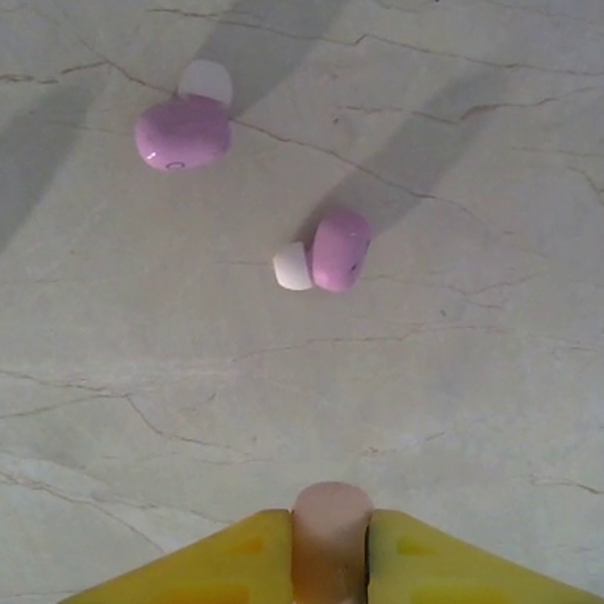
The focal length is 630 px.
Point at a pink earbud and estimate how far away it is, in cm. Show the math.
Location: (332, 265)
Edge pixels: (290, 289), (369, 227)
Apparent size = √((369 − 290)² + (289 − 227)²) = 100 px
Physical size ≈ 2.6 cm
Distance = focal length × physical size / apparent size = 630 × 2.6 / 100 = 16.4 cm
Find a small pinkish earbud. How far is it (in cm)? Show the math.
Location: (184, 133)
Edge pixels: (180, 168), (186, 68)
Apparent size = √((186 − 180)² + (168 − 68)²) = 100 px
Physical size ≈ 2.4 cm
Distance = focal length × physical size / apparent size = 630 × 2.4 / 100 = 15.1 cm
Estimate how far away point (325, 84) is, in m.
0.155
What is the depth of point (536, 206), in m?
0.182
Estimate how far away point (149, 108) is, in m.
0.142
